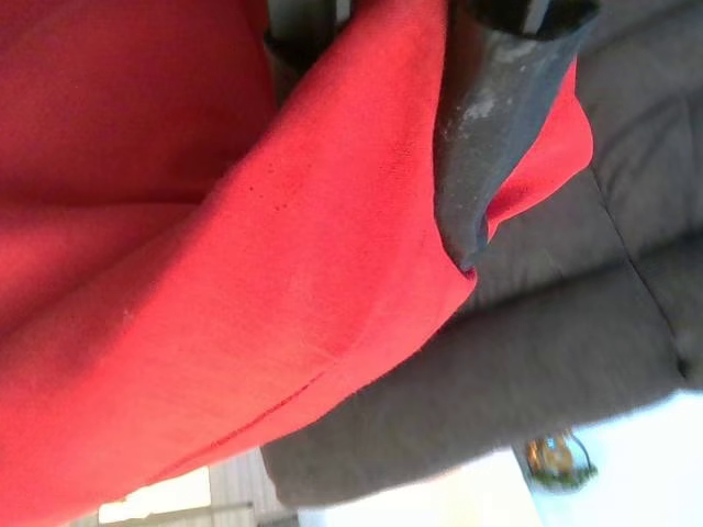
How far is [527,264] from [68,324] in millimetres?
672

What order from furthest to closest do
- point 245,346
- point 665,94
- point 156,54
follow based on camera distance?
point 665,94 → point 156,54 → point 245,346

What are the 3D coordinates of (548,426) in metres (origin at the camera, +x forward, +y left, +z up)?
(0.630, -0.285, -0.233)

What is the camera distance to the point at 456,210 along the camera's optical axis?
0.07 meters

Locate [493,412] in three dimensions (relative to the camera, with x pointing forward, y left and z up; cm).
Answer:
(62.9, -20.4, -21.1)

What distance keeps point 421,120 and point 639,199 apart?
716 mm

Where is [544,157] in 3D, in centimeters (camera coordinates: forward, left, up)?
(9.3, -4.1, 2.4)

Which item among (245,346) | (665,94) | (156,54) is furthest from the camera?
(665,94)

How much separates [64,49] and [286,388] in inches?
3.12

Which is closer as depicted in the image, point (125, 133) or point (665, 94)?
point (125, 133)

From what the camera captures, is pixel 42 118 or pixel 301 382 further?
pixel 42 118

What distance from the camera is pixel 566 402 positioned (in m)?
0.61

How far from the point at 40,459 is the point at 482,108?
0.09 meters

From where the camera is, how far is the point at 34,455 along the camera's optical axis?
71 mm

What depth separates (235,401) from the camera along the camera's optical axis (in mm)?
67

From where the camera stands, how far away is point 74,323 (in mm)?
66

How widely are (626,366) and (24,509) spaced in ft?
2.26

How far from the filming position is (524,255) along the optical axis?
2.172 feet

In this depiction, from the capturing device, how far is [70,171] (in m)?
0.08

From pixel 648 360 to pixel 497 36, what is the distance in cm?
69.5

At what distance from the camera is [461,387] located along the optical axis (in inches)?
25.19

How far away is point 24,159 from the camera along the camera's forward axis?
0.09 m

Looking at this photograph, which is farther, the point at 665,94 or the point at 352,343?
the point at 665,94
